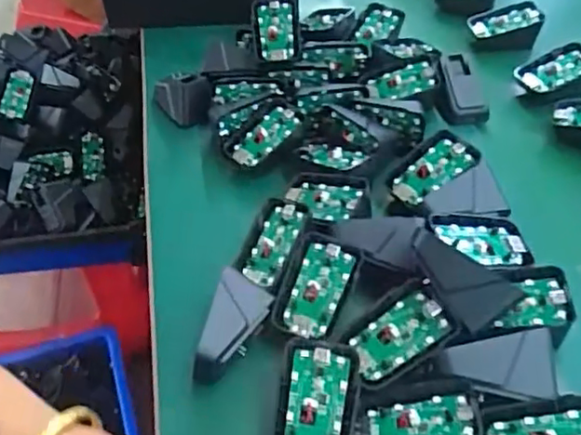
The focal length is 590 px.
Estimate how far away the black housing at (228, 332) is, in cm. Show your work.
Edges: (237, 269), (198, 382)
Actual size ≈ 7.6 cm
Size in pixels = √((237 - 198)² + (382 - 269)²) = 120 px
Distance = focal length × actual size / size in pixels = 590 × 7.6 / 120 = 37.4 cm
